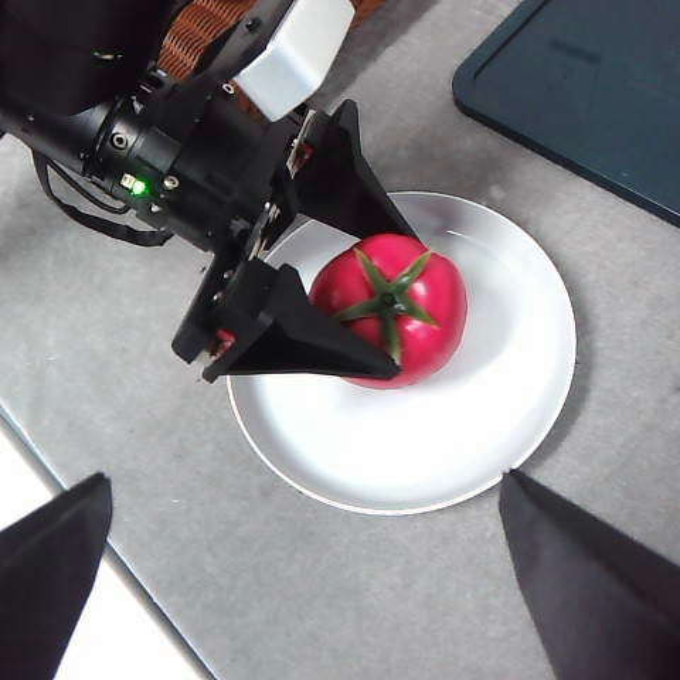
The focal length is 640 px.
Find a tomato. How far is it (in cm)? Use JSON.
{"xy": [390, 289], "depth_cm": 28.5}
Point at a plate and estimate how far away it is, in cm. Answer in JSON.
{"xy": [428, 445], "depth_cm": 32.7}
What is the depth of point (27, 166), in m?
0.504
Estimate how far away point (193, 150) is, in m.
0.239
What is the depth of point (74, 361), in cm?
41.5
